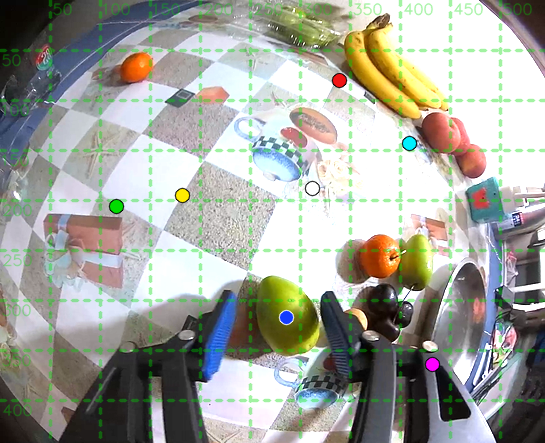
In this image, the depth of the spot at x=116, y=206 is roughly 12.2 cm.
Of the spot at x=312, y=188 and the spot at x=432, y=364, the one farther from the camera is the spot at x=312, y=188.
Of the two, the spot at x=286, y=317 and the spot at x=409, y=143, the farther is the spot at x=409, y=143.
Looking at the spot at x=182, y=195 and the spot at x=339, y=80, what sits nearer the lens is the spot at x=182, y=195.
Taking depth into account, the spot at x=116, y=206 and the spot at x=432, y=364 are 20.4 cm apart.
